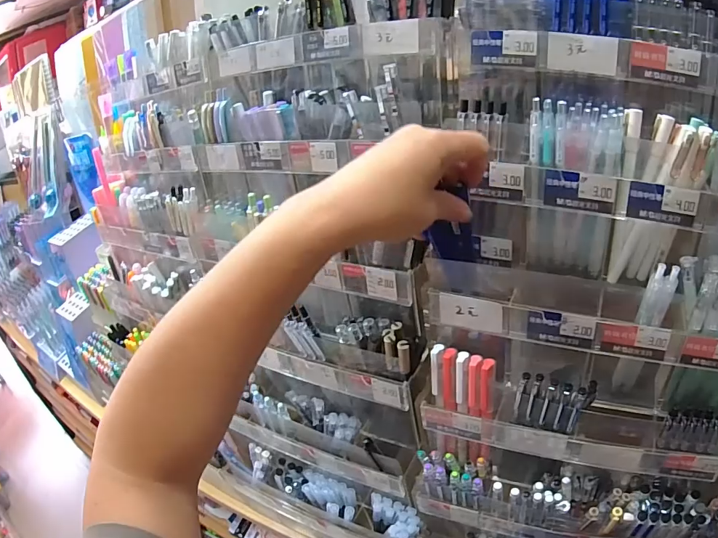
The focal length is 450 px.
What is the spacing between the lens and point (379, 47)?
36.7 centimetres

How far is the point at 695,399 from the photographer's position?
31.2 centimetres

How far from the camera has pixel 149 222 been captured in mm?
573

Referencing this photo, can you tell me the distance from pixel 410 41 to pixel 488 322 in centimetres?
24.9

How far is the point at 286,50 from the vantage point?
418 mm

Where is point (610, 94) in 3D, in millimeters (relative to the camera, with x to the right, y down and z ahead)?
(197, -149, 305)

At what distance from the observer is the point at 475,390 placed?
1.210 feet

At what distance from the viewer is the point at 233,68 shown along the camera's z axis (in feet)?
1.534

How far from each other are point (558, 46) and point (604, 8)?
0.161 ft

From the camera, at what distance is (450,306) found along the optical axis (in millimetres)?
366

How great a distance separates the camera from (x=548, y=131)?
295mm

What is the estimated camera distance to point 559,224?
329mm

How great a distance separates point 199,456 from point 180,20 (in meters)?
0.604

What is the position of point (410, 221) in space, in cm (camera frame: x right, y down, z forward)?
(3.1, -2.9, 27.2)

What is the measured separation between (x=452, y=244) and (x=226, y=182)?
0.315m

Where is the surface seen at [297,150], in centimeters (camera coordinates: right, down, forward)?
(-6.4, -11.3, 42.2)
